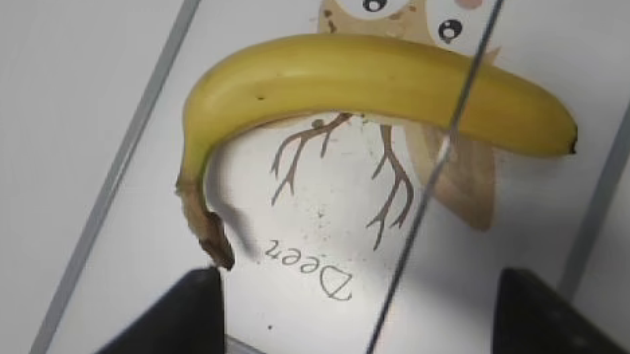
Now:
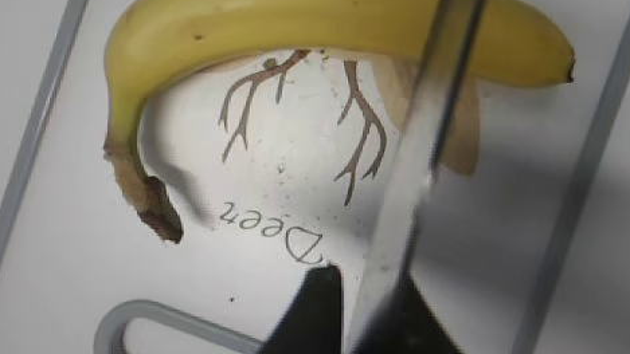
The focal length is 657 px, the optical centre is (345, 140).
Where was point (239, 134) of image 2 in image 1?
[287, 182]
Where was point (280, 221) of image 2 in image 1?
[316, 260]
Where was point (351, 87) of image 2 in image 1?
[385, 148]
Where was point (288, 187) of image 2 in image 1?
[325, 230]
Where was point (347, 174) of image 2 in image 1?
[377, 223]
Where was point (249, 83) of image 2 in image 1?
[299, 139]
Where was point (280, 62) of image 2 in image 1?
[326, 123]
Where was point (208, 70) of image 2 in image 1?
[266, 126]
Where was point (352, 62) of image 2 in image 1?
[387, 126]
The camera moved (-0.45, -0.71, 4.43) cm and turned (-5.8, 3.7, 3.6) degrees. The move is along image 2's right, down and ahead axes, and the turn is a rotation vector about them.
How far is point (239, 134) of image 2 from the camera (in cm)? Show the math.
In image 1: (287, 182)
Lens distortion: small
Without the rotation = (287, 182) rotated by (5.8, -3.7, -3.6) degrees = (245, 120)
Shift in y = 120 - 134 = -14 px
Pixels from centre = 120 - 140 = -20 px
Depth = (focal length × move down - pixels from centre × move ahead) / shift = (657 × (-0.71) - (-20) × 4.43) / (-14) = (-466.47 - (-88.6)) / (-14) = -377.87 / (-14) = 27.0 cm
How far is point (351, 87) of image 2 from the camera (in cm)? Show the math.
In image 1: (385, 148)
Lens distortion: small
Without the rotation = (385, 148) rotated by (5.8, -3.7, -3.6) degrees = (341, 80)
Shift in x = 341 - 351 = -10 px
Pixels from centre = 341 - 345 = -4 px
Depth = (focal length × move right - pixels from centre × move ahead) / shift = (657 × (-0.45) - (-4) × 4.43) / (-10) = (-295.65 - (-17.72)) / (-10) = -277.93 / (-10) = 27.8 cm
